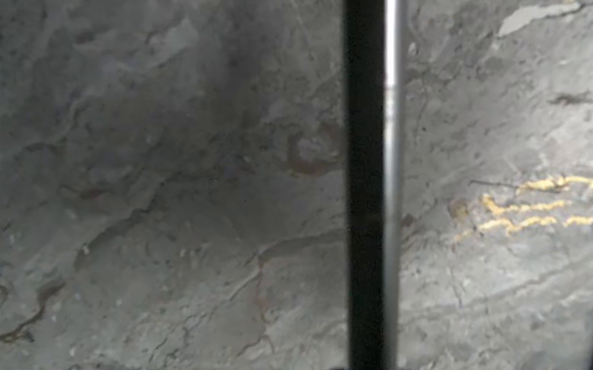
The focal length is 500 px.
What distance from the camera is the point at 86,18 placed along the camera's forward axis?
109 mm

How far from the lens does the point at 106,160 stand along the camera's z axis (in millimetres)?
125

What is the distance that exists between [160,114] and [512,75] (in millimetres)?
75

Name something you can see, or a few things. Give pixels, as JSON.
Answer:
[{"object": "black pencil", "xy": [369, 50]}]

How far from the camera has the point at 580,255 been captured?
0.342 ft

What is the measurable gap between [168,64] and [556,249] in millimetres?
93

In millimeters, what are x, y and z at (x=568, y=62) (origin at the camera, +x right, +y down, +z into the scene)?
(52, -22, 86)

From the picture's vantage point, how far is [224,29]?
0.333 ft

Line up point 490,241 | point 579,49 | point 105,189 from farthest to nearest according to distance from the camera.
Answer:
point 105,189 → point 490,241 → point 579,49

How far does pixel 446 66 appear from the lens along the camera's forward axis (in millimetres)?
93

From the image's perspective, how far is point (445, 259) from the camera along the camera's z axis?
11.3cm

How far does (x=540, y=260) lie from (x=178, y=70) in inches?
3.49

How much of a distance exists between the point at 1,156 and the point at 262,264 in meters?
0.07

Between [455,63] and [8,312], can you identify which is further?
[8,312]

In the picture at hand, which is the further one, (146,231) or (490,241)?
(146,231)

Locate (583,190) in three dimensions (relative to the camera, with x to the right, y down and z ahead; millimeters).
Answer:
(61, 1, 97)

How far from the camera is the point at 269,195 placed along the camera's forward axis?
0.12m

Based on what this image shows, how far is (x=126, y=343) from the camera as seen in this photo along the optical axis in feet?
0.50
